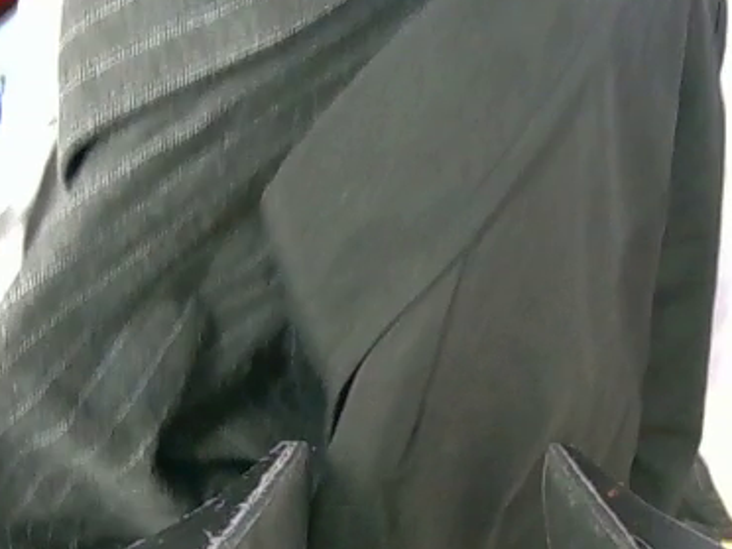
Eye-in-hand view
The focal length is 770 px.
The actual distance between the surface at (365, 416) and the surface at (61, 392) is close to 8.2 centimeters.
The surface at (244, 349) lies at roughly 27.2 centimeters from the camera.
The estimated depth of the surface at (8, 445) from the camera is 21.0 centimeters.
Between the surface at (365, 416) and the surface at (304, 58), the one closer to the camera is the surface at (365, 416).
